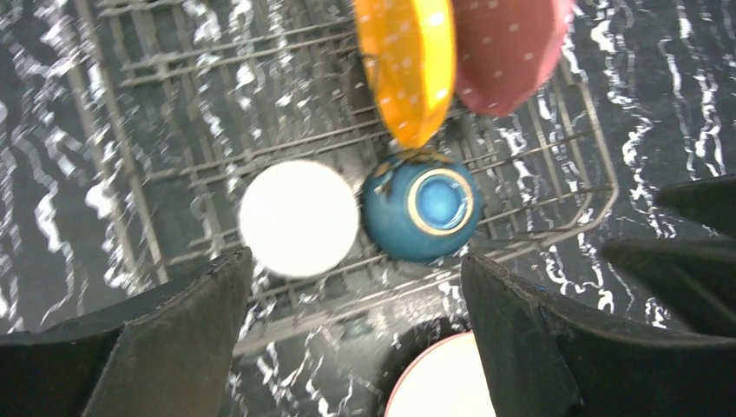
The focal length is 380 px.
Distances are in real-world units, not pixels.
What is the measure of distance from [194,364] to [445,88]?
0.750 feet

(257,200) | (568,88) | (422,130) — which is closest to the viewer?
(422,130)

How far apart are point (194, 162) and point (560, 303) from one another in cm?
37.3

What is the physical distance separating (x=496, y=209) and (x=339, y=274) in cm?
19.4

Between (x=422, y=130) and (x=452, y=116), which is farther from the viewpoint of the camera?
(x=452, y=116)

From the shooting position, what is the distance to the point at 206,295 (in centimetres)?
10.6

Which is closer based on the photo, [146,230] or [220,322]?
[220,322]

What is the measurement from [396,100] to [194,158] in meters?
0.212

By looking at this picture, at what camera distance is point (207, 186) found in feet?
1.257

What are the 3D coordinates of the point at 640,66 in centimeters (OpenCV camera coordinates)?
(35.9, -18.7, 47.6)

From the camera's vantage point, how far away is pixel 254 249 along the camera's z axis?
1.118ft

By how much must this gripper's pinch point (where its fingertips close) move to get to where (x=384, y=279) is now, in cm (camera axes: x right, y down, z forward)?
(2.7, 5.5, 25.8)

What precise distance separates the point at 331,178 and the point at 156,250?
0.628 feet

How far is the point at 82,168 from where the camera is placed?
14.40 inches

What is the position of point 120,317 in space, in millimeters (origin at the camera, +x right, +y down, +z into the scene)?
(-52, 23, 79)

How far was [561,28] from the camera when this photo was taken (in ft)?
0.858

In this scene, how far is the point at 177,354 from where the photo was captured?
91 mm

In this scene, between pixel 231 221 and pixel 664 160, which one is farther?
pixel 664 160

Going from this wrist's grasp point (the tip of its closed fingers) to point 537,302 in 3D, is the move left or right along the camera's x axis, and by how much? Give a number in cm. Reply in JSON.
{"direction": "right", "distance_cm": 4.5}

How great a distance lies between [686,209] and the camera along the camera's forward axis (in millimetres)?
232

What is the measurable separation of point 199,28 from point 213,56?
34 millimetres

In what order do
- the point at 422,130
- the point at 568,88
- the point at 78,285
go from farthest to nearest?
the point at 568,88 → the point at 78,285 → the point at 422,130

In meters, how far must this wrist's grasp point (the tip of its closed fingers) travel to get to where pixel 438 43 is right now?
0.164

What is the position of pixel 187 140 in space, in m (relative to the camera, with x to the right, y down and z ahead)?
(-0.179, -0.074, 0.383)

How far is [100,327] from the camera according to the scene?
0.071 meters

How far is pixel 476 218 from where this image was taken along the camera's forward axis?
1.174 ft

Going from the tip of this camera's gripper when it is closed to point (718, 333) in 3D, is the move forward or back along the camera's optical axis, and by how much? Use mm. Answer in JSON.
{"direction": "forward", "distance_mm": 29}
